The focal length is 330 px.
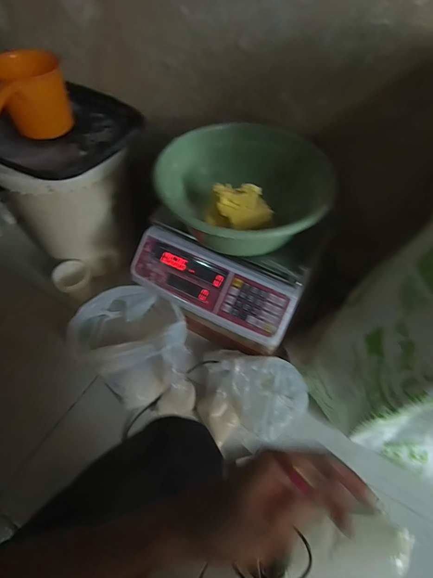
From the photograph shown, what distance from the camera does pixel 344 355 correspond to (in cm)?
65.4

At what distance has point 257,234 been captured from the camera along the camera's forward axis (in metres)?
0.485

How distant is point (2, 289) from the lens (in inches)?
40.18

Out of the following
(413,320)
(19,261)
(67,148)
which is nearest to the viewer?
(413,320)

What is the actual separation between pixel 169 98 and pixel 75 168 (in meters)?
0.270

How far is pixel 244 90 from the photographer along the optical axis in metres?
0.627

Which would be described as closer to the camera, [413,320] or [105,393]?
[413,320]

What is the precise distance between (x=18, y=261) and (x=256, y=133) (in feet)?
2.736

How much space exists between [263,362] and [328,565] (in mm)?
336

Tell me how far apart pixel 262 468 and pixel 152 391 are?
493 millimetres

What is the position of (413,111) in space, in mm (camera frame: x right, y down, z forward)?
(314, -283, 527)

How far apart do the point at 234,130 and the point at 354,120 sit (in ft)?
0.697

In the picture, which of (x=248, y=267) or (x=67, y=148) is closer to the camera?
(x=248, y=267)

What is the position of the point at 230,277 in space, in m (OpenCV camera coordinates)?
(0.026, -0.021, 0.598)

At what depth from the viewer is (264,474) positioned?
0.790 ft

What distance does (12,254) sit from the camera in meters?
1.018

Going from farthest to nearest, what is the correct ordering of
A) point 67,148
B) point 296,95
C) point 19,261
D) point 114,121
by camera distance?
point 19,261 → point 114,121 → point 67,148 → point 296,95

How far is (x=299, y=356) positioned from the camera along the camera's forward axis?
768mm

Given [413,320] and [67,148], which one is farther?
[67,148]

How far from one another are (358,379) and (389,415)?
8.9cm

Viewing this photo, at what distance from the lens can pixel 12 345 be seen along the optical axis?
1.070m

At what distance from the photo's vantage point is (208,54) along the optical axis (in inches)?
24.41

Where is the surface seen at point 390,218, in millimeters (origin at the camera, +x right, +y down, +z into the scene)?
(319, -129, 606)
